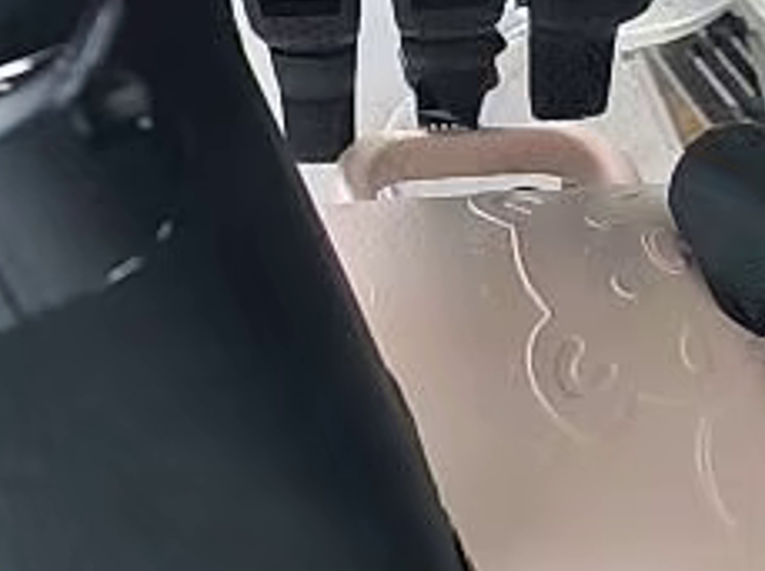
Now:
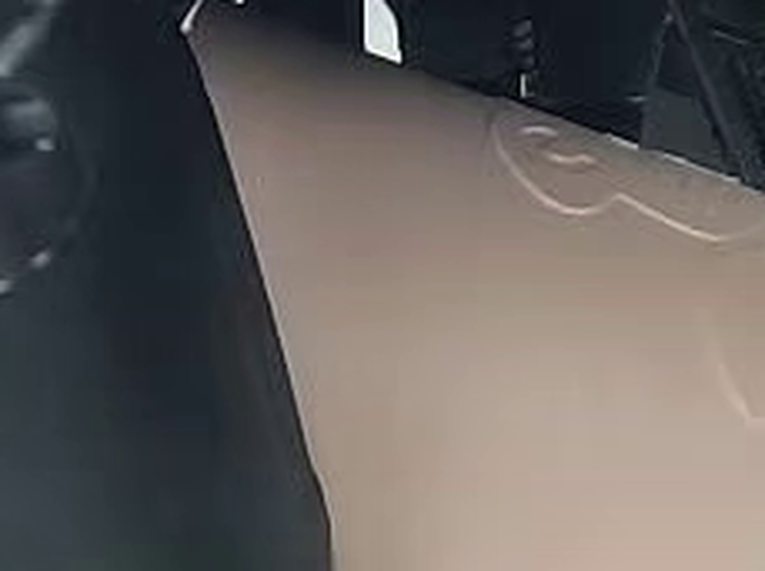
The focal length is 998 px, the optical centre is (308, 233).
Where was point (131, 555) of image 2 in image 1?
moved
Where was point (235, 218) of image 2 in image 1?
moved
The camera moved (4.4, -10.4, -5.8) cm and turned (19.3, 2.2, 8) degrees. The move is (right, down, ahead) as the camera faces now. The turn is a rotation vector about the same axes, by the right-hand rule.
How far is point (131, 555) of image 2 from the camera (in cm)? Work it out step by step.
In image 1: it moved, so can't triangulate
Depth ≈ 6.7 cm
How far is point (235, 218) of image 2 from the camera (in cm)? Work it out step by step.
In image 1: it moved, so can't triangulate
Depth ≈ 7.2 cm
